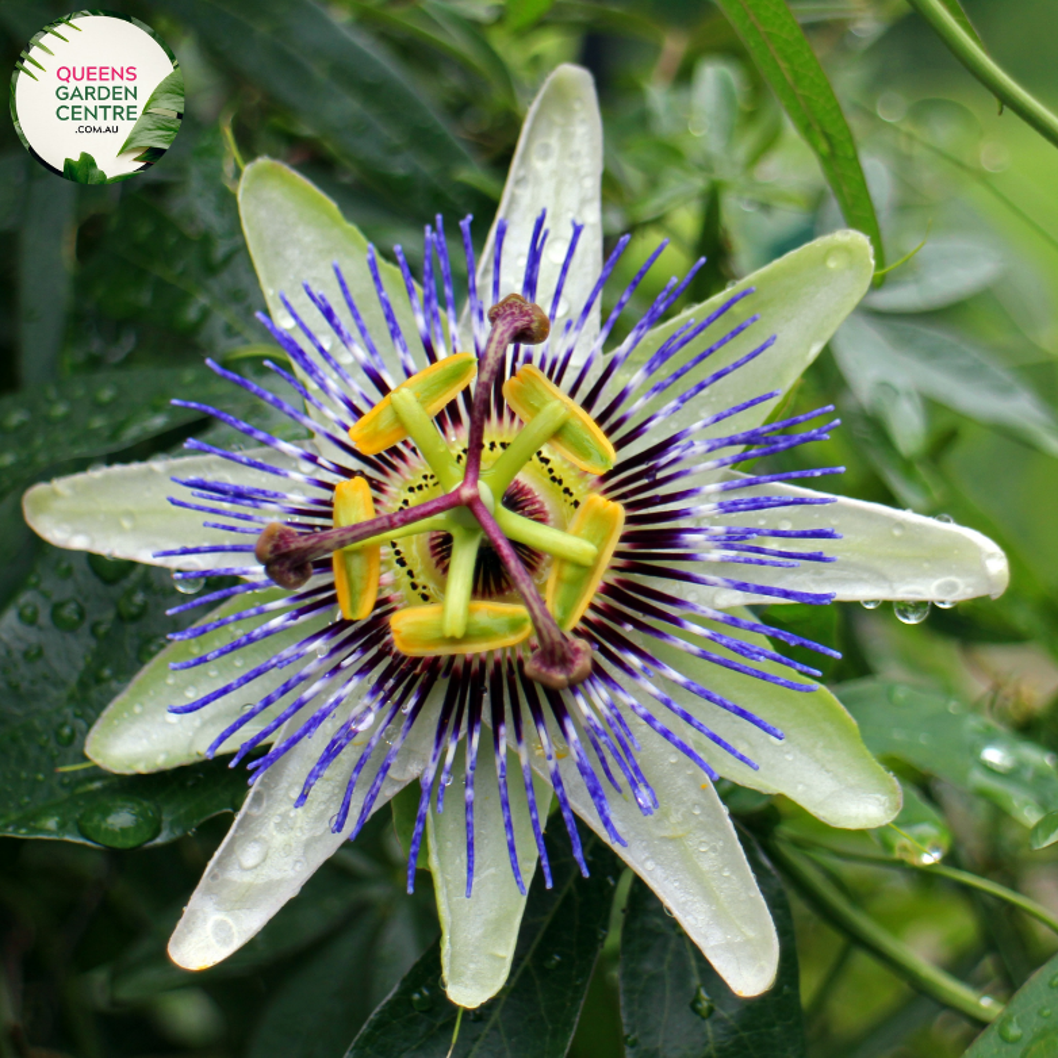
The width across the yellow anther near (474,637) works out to 0.4 centimeters.
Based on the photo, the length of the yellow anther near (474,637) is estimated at 1.2 centimeters.
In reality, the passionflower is 8.9 centimeters wide.
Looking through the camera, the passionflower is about 14.8 centimeters away.
